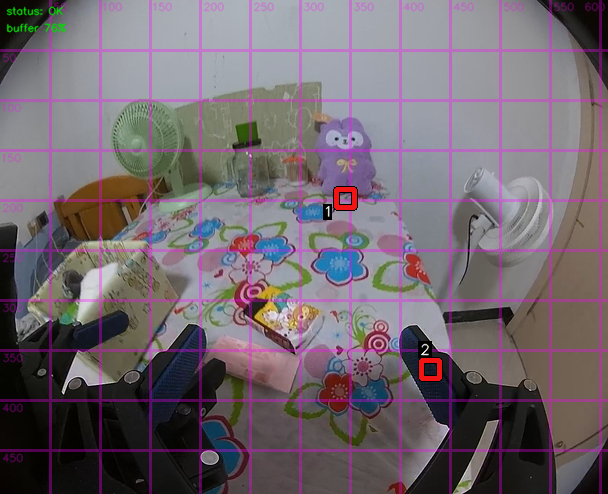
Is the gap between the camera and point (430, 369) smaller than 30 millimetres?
No.
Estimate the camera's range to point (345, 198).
Looking through the camera, point (345, 198) is about 510 millimetres away.
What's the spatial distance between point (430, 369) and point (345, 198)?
A string stretched from point (430, 369) to point (345, 198) would measure 474 millimetres.
